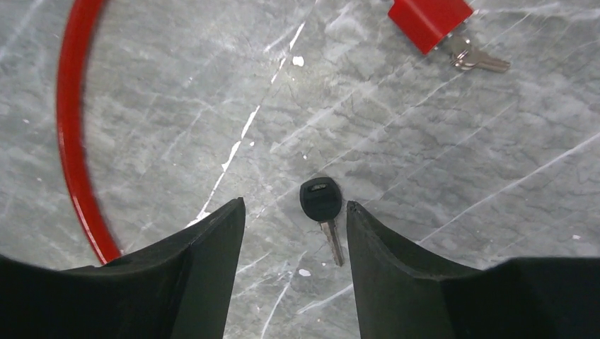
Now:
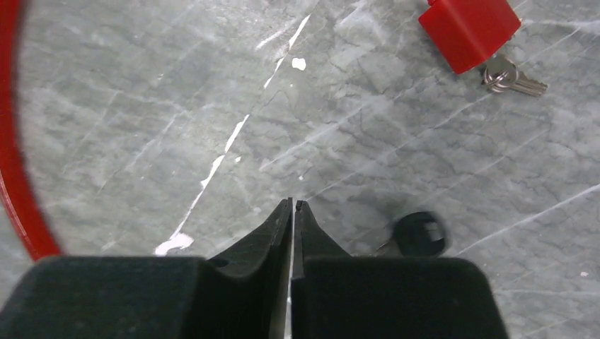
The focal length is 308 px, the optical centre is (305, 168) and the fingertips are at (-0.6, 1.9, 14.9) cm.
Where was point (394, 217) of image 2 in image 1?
[388, 188]
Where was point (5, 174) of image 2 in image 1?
[69, 169]
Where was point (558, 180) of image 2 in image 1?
[535, 146]
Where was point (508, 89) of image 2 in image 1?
[475, 67]
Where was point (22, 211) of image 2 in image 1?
[82, 199]
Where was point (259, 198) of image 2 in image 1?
[270, 177]
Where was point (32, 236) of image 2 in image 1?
[88, 221]
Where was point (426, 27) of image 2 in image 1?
[394, 20]
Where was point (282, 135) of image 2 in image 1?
[287, 120]
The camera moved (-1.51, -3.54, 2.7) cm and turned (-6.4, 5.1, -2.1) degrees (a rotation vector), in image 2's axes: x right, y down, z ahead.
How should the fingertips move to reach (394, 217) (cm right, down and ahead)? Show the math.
Match in image 1: (388, 188)
Lens distortion: small
Without the rotation = (388, 188) rotated by (6.4, -5.1, 2.1) degrees = (359, 156)
Shift in y = 156 - 217 = -61 px
Pixels from centre = 156 - 168 = -12 px
Depth = (focal length * move down - pixels from centre * move ahead) / shift = (308 * (-3.54) - (-12) * 2.7) / (-61) = (-1090.32 - (-32.4)) / (-61) = -1057.92 / (-61) = 17.3 cm
Right of the camera = (x - centre x) * depth / focal length = (394 - 305) * 17.3 / 308 = 5.0 cm
Down from the camera = (y - centre y) * depth / focal length = (217 - 168) * 17.3 / 308 = 2.8 cm
Offset = (right, down, depth) - fingertips = (5.0, 2.8, 17.3) - (-0.6, 1.9, 14.9) = (5.6, 0.9, 2.4) cm
Between the fingers? no
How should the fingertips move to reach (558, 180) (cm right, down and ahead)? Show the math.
Match in image 1: (535, 146)
Lens distortion: small
Without the rotation = (535, 146) rotated by (6.4, -5.1, 2.1) degrees = (499, 121)
Shift in x = 499 - 558 = -59 px
Pixels from centre = 499 - 305 = 194 px
Depth = (focal length * move right - pixels from centre * move ahead) / shift = (308 * (-1.51) - 194 * 2.7) / (-59) = (-465.08 - 523.8) / (-59) = -988.88 / (-59) = 16.8 cm
Right of the camera ~ 14.0 cm
Down from the camera ~ 0.7 cm
Offset = (right, down, depth) - fingertips = (14.0, 0.7, 16.8) - (-0.6, 1.9, 14.9) = (14.6, -1.2, 1.9) cm
Between the fingers? no
